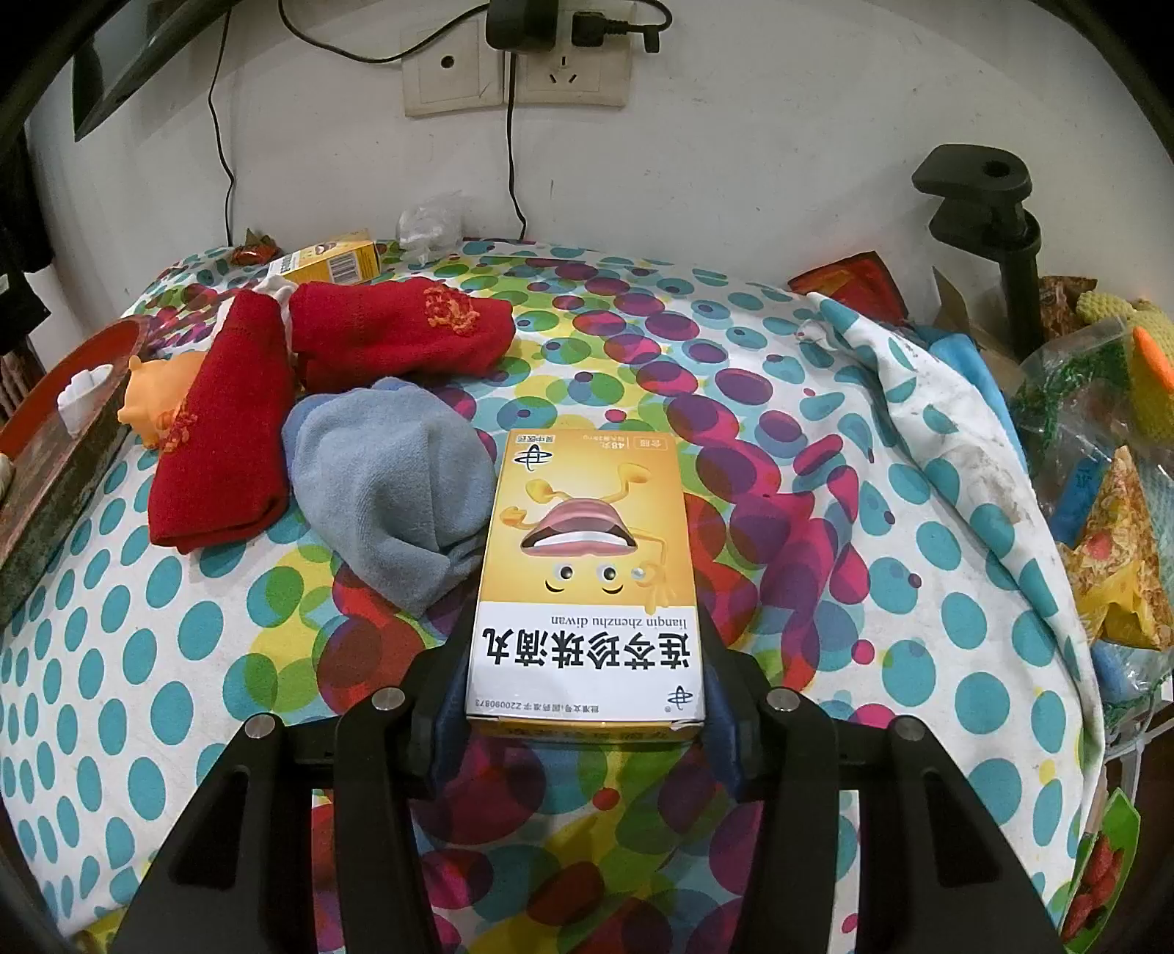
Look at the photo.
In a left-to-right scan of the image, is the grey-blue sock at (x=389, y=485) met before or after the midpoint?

before

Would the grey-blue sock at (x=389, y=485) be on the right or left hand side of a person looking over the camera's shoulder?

left

